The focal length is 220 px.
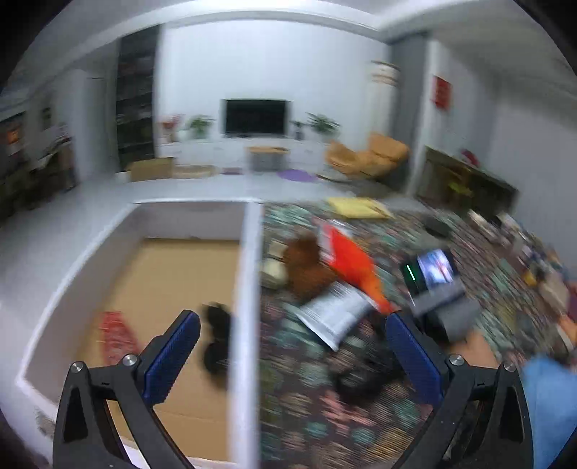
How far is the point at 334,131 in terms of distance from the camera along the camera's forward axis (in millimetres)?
2739

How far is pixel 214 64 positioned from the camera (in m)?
2.051

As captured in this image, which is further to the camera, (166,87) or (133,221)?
(166,87)

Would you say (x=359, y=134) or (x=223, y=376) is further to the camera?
(x=359, y=134)

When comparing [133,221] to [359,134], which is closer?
[133,221]

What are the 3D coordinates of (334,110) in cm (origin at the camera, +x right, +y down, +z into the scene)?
(58.5, -187.2, 256.7)

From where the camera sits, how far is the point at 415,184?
240.5 cm

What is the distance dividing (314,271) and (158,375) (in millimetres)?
315

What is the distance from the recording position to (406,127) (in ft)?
7.305

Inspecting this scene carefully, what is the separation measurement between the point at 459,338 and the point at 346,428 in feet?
0.615

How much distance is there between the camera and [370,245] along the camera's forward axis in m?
0.543

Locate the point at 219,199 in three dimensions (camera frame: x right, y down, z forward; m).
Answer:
(-0.159, -0.107, 0.461)

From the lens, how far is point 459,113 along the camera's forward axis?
1.867m

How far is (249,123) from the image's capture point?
2.572 m

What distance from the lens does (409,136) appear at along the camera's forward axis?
87.54 inches

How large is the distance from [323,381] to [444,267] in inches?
9.07

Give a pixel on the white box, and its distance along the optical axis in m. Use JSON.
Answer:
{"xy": [249, 288], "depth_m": 0.256}

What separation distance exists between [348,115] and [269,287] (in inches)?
119.61

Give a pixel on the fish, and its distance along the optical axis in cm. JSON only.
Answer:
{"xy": [353, 270], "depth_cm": 38.5}
